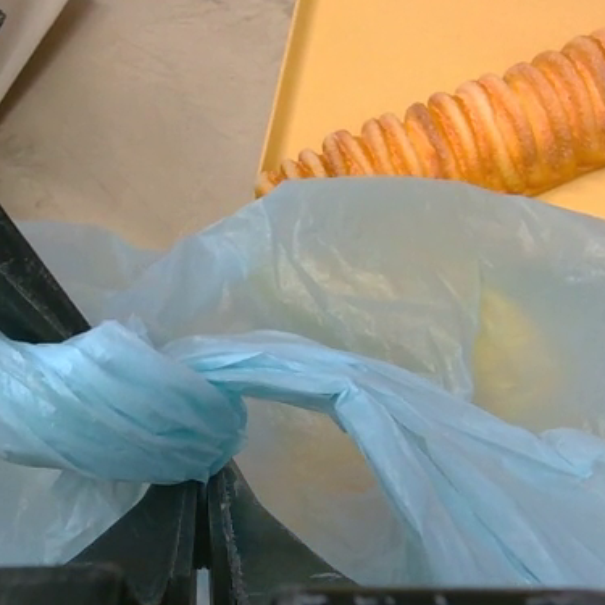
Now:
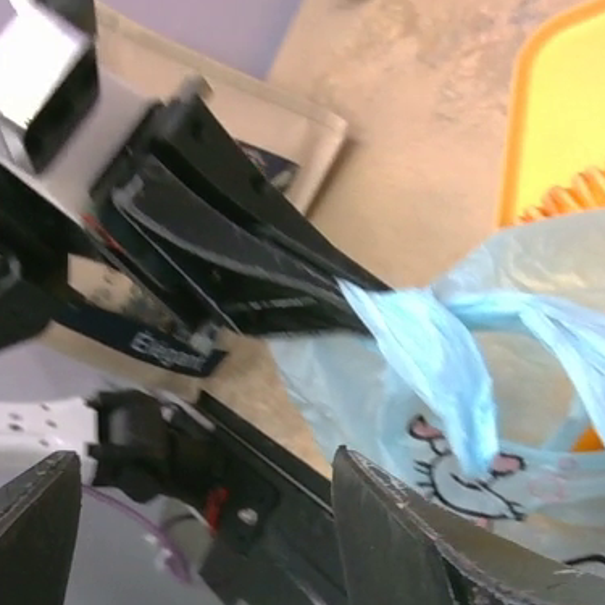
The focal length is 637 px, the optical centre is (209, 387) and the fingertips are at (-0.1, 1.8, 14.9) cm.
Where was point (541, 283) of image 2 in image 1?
[335, 280]
